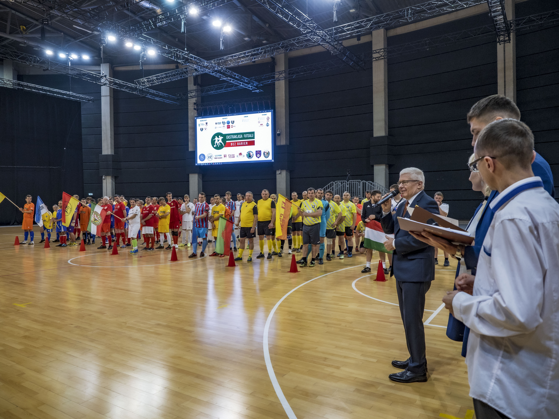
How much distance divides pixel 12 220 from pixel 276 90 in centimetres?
1729

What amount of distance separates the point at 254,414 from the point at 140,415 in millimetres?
825

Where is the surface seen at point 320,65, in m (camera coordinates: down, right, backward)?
(-7.07, 2.03, -18.02)

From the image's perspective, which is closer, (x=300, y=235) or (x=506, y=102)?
(x=506, y=102)

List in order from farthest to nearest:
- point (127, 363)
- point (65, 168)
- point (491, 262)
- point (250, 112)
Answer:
point (65, 168)
point (250, 112)
point (127, 363)
point (491, 262)

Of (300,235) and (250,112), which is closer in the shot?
(300,235)

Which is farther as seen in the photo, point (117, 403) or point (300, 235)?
point (300, 235)

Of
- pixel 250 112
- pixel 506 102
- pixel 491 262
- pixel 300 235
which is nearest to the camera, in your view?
pixel 491 262

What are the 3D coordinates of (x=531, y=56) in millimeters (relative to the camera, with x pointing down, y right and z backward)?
(-5817, 9537, -13922)

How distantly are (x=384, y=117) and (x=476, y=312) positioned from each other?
16.6 m

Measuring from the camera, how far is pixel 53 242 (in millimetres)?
14586

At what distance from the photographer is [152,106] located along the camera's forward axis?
70.9 feet

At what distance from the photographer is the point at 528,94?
1402 cm

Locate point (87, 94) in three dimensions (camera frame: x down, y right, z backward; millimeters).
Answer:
(-7037, -11725, -22422)

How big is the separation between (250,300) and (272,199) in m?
4.83

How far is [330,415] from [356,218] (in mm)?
8611

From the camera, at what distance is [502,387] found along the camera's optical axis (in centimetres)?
123

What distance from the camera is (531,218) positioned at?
1153mm

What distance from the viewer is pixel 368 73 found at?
17.2 m

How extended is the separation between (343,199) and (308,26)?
21.9 feet

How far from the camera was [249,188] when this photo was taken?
2027 cm

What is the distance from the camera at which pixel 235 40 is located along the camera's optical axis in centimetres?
1906

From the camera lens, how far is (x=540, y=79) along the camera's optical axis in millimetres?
13766
